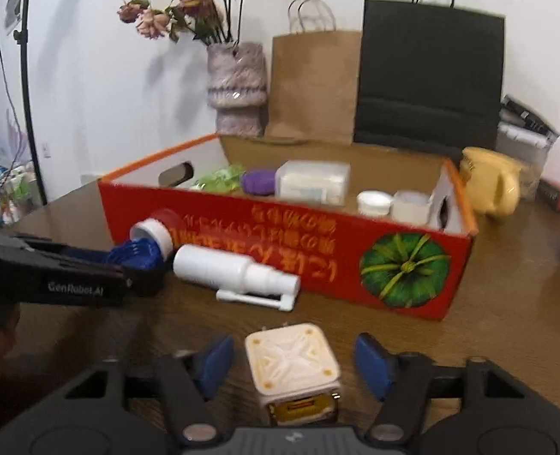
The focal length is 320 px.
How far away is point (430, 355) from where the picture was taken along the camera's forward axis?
0.174 metres

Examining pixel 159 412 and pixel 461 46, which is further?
pixel 461 46

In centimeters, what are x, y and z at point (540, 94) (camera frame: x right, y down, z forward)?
(50.5, -28.7, 43.3)

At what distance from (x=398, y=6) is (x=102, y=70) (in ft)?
3.267

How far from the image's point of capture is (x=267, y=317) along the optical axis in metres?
0.211

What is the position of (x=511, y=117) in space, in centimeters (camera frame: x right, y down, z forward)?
(38.7, -20.2, 41.5)

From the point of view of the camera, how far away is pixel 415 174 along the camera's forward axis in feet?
1.228

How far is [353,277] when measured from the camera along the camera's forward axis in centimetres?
21.1

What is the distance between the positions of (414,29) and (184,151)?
1.388 feet

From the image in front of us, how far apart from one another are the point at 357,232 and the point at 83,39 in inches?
52.32

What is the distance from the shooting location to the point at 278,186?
384mm

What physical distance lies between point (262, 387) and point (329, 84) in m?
0.586

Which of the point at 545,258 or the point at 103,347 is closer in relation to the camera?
the point at 103,347

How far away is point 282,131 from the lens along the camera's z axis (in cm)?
66.5

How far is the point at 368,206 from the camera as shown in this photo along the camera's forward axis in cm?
35.7

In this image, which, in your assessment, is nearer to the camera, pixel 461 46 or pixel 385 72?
pixel 461 46

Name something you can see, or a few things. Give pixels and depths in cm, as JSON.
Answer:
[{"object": "yellow mug", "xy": [490, 186], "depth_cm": 36.0}, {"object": "cream cube-shaped plug", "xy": [292, 360], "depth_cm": 12.3}]

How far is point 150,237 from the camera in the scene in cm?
24.7
